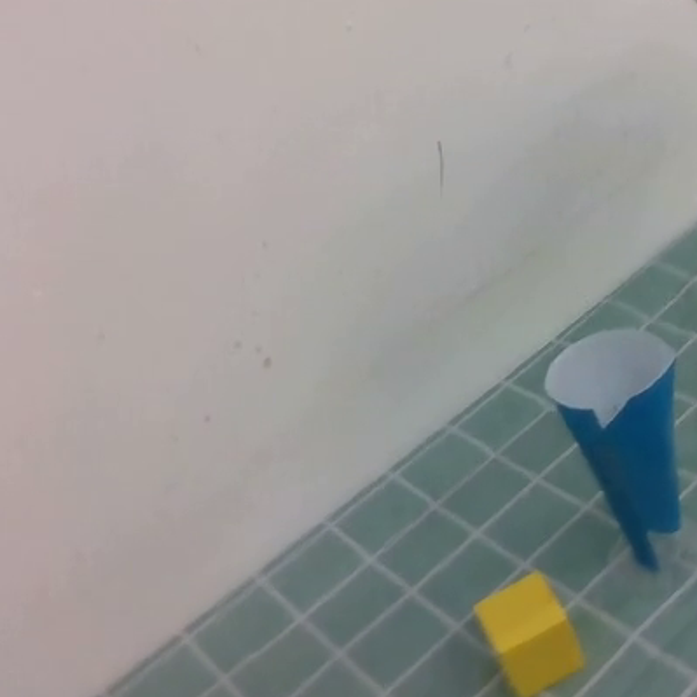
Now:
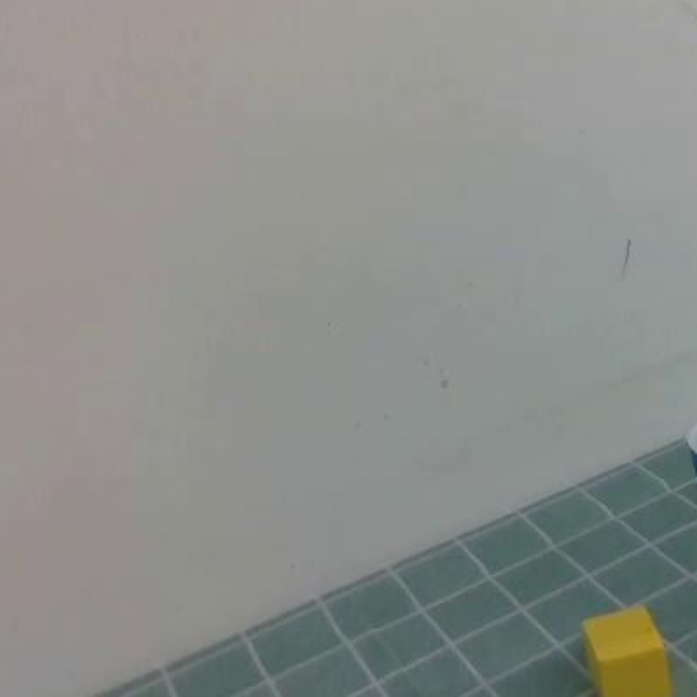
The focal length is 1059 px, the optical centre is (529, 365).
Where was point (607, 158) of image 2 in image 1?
[383, 55]
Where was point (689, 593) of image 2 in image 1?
[586, 529]
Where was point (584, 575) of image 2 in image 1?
[472, 533]
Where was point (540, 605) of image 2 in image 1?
[431, 581]
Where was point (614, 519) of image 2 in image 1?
[494, 457]
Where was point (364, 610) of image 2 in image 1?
[236, 633]
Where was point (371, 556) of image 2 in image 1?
[231, 568]
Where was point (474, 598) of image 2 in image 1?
[356, 589]
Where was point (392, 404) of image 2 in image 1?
[204, 402]
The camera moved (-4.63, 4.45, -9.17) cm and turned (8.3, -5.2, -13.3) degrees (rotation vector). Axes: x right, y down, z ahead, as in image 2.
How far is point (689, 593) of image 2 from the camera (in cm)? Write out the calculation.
Same point in image 1: (586, 529)
Lens distortion: small
With the camera's turn undone = (586, 529) rotated by (-8.3, 5.2, 13.3) degrees = (627, 712)
Parallax in y = 712 − 593 = 119 px
Pixels from centre = 712 − 365 = 347 px
Depth = (focal length × move down − pixels from centre × move ahead) ÷ parallax = (1059 × 4.45 − 347 × (-9.17)) ÷ 119 = (4712.55 − (-3181.99)) ÷ 119 = 7894.54 ÷ 119 = 66.3 cm
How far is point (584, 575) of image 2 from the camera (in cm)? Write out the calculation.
Same point in image 1: (472, 533)
Lens distortion: small
With the camera's turn undone = (472, 533) rotated by (-8.3, 5.2, 13.3) degrees = (511, 686)
Parallax in y = 686 − 575 = 111 px
Pixels from centre = 686 − 365 = 321 px
Depth = (focal length × move down − pixels from centre × move ahead) ÷ parallax = (1059 × 4.45 − 321 × (-9.17)) ÷ 111 = (4712.55 − (-2943.57)) ÷ 111 = 7656.12 ÷ 111 = 69.0 cm
